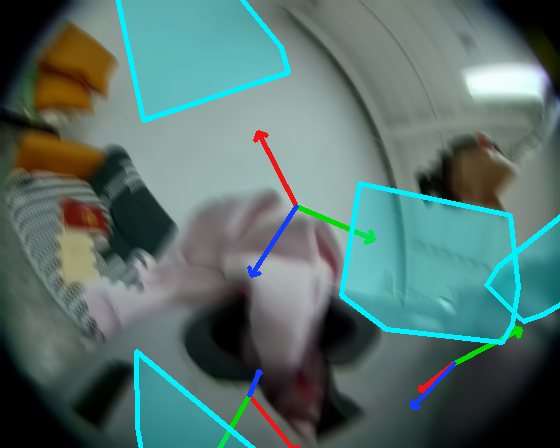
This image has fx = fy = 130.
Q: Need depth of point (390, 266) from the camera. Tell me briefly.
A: It's roughly 77.5 inches from the lens.
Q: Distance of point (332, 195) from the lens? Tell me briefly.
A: Its depth is about 45.1 inches.
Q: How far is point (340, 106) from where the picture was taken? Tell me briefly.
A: Roughly 39.8 inches.
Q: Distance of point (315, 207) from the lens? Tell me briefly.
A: That's 43.6 inches.
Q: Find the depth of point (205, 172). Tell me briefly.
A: 29.9 inches from the camera.
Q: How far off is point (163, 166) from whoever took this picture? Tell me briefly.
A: About 25.4 inches.
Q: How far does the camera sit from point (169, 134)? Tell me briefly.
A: Depth: 24.0 inches.
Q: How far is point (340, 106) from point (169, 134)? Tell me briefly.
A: Somewhere around 59.3 inches.
